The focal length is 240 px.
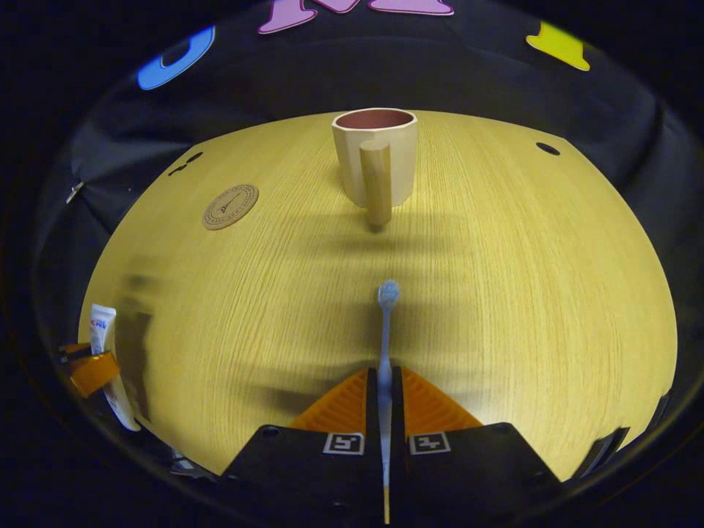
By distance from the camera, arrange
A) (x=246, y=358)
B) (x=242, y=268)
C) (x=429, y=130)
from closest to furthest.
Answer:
(x=246, y=358), (x=242, y=268), (x=429, y=130)

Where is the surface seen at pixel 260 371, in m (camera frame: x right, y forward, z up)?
(-0.078, 0.165, -0.098)

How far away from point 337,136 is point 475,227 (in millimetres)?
168

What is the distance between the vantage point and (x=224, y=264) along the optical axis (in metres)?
0.237

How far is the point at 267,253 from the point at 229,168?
0.947 feet

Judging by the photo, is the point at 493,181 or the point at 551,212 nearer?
the point at 551,212

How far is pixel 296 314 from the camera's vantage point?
0.623 ft

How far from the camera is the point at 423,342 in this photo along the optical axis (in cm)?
16.0

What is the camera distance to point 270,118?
1.607 ft

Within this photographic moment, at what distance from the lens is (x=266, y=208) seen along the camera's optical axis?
278 millimetres

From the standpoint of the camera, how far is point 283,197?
28.5 centimetres

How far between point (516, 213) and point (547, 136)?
1.396ft

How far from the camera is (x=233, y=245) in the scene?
0.251 meters

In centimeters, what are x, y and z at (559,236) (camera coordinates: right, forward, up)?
(23.3, 18.9, 3.9)

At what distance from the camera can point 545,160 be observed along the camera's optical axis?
278 mm

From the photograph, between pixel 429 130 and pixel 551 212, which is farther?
pixel 429 130

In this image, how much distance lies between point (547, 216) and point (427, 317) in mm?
213

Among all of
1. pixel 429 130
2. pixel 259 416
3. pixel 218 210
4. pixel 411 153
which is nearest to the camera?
pixel 259 416

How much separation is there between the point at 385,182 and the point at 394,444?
0.588 feet

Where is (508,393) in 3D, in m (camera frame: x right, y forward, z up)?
(0.113, 0.121, -0.110)

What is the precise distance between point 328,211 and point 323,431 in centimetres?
23.2

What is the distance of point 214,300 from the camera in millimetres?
212

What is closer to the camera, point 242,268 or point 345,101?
point 242,268
